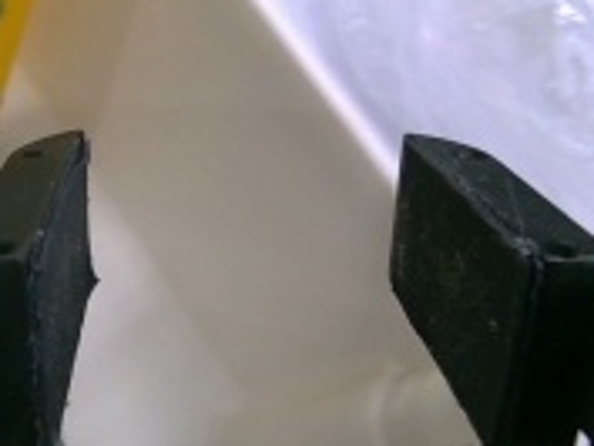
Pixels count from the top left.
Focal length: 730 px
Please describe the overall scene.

A pair of black gripper fingers enters from the left and right sides, with nothing held between them. Behind them is a blurry, pale beige and white surface, which may be part of a container. A glossy, whitish-lavender area lies at the upper right, and a bit of yellow is visible in the upper left corner.

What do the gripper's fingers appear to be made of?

They appear to be made of black rubber or plastic.

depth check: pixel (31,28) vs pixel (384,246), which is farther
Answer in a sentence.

Pixel (31,28) is more distant.

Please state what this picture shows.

The picture shows two black gripper fingers held open over a pale, smooth surface, with a shiny whitish area at the upper right.

